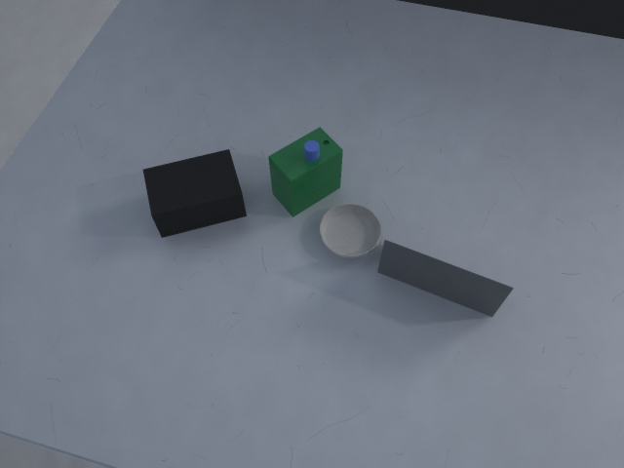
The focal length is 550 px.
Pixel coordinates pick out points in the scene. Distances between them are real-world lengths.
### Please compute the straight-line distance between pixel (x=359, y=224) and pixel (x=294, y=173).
0.099 m.

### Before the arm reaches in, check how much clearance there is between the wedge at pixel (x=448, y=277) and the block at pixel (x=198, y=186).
0.159 m.

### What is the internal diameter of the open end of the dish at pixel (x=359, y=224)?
0.064 m.

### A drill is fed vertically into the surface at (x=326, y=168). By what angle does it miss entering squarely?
90°.

